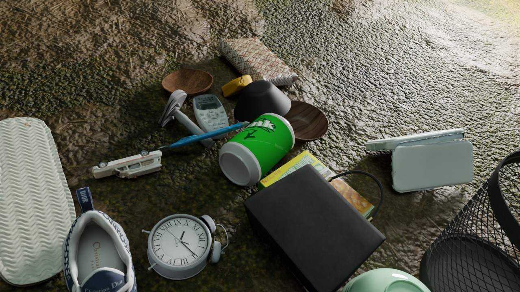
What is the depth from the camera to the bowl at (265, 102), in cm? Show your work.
Edges: (236, 103), (291, 103)
Real size across the line of sight: about 11.5 cm
Apparent size = 291 - 236 = 55 px
Focal length: about 370 px
Distance from the camera = focal length * real size / apparent size = 370 * 11.5 / 55 = 77.4 cm
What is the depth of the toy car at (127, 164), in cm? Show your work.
Edges: (92, 175), (160, 160)
Real size across the line of sight: about 11.7 cm
Apparent size = sqrt((160 - 92)^2 + (175 - 160)^2) = 70 px
Distance from the camera = focal length * real size / apparent size = 370 * 11.7 / 70 = 61.8 cm
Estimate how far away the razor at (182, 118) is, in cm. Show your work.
Edges: (160, 117), (214, 143)
Real size across the line of sight: about 11.5 cm
Apparent size = sqrt((214 - 160)^2 + (143 - 117)^2) = 60 px
Distance from the camera = focal length * real size / apparent size = 370 * 11.5 / 60 = 70.9 cm
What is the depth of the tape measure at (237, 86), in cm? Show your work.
Edges: (222, 93), (251, 77)
Real size across the line of sight: about 7.2 cm
Apparent size = sqrt((251 - 222)^2 + (93 - 77)^2) = 33 px
Distance from the camera = focal length * real size / apparent size = 370 * 7.2 / 33 = 80.7 cm
